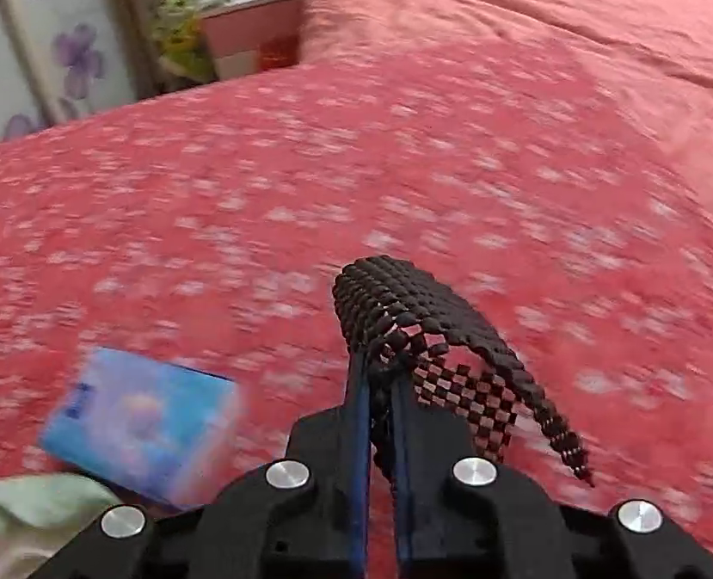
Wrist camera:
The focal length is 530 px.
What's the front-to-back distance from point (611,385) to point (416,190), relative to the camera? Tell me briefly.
98 mm farther.

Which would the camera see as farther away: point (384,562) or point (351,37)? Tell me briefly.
Point (351,37) is deeper.

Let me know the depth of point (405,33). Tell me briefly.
1120 mm, roughly.

